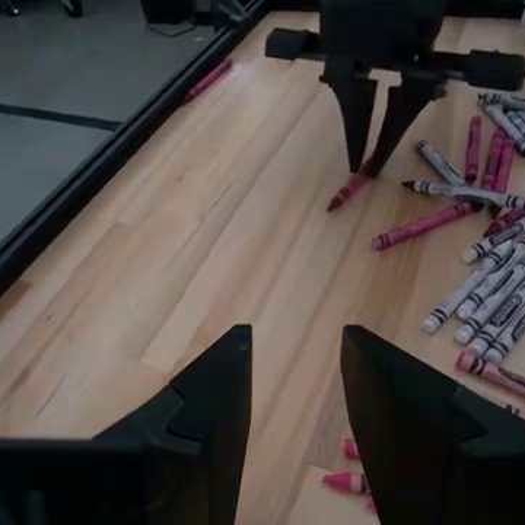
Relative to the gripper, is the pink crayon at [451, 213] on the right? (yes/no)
yes
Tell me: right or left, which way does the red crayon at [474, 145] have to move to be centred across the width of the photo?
left
